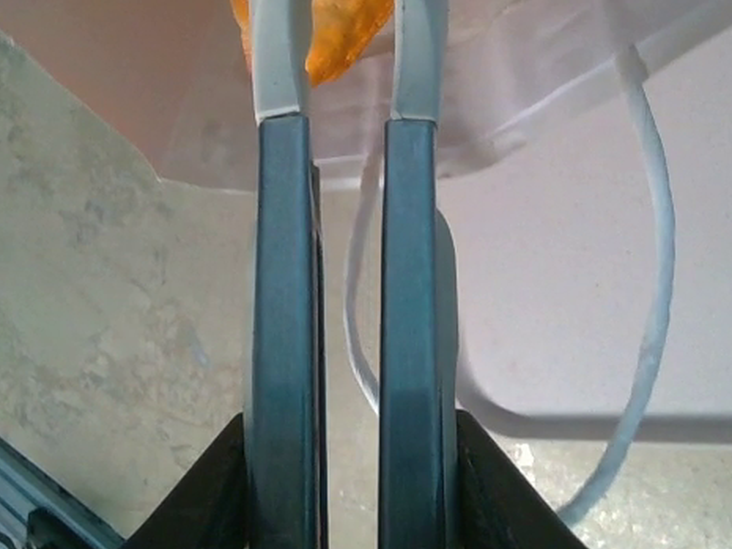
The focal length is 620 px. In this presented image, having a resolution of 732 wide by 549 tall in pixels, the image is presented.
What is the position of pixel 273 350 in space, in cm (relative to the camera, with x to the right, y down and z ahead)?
(-1.2, 0.9, 7.7)

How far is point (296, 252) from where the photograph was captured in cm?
7.9

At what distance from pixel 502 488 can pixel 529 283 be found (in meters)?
0.23

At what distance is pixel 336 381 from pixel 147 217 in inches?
7.29

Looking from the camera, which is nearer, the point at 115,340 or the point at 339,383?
the point at 339,383

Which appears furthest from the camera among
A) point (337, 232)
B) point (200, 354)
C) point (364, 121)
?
point (200, 354)

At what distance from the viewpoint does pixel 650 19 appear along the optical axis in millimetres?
247

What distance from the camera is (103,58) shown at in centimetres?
18.6

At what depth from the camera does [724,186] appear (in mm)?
245

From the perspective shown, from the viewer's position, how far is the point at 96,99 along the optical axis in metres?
0.18

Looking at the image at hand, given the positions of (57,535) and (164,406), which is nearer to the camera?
(164,406)

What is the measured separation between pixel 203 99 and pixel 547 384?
19.9cm

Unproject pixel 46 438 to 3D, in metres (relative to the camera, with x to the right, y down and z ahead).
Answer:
(-0.282, 0.144, 0.541)

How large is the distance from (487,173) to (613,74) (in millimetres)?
70

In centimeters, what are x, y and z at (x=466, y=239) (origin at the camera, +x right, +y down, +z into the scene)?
(4.9, -1.7, 30.5)

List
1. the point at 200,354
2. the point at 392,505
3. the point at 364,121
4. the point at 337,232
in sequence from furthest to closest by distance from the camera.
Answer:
the point at 200,354 > the point at 337,232 > the point at 364,121 > the point at 392,505

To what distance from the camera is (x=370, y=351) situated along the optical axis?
1.136 ft

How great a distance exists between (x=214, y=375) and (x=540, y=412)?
21.8 cm

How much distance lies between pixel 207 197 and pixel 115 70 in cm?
21.2

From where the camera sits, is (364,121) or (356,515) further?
(356,515)

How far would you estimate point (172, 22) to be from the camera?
21.3 centimetres

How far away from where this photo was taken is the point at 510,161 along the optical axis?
0.943ft

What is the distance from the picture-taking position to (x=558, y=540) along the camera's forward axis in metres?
0.06
